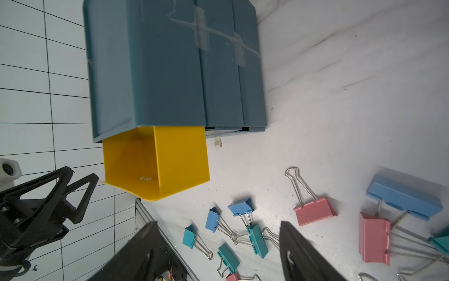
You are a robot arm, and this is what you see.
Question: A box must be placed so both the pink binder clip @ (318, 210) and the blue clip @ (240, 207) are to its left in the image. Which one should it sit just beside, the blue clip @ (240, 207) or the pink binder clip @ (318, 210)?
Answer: The pink binder clip.

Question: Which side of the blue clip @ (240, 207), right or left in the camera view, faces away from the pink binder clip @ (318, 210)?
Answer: Left.

